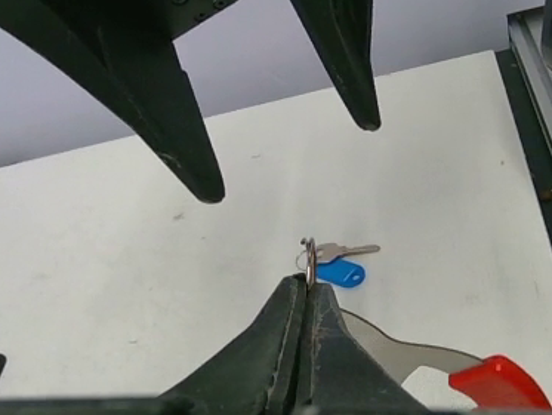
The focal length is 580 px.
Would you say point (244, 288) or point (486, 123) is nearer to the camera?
point (244, 288)

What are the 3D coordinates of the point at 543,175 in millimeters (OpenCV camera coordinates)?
(210, -25, 441)

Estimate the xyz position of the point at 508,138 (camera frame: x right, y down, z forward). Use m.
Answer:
(0.197, -0.058, 0.480)

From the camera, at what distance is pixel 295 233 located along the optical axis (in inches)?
19.12

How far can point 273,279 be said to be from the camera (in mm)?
454

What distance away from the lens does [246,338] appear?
0.103 meters

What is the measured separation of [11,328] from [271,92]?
395 millimetres

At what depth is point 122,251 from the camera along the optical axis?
55.8 cm

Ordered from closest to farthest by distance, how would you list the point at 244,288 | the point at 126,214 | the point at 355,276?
the point at 355,276
the point at 244,288
the point at 126,214

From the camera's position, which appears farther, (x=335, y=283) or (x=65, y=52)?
(x=335, y=283)

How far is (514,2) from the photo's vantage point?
61.9 cm

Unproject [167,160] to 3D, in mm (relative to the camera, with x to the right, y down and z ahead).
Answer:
(-39, -17, 219)

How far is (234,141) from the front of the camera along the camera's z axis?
25.13 inches

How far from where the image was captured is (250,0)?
663 millimetres

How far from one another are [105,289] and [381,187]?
0.255 metres

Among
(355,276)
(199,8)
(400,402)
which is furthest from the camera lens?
(355,276)

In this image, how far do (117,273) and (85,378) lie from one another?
4.40 inches

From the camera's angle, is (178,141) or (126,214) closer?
(178,141)

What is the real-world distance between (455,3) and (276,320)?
1.986ft

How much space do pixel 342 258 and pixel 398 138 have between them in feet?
0.501

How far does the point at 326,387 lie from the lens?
0.264ft

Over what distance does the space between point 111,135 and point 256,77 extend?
0.751ft

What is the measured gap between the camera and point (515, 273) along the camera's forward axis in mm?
374
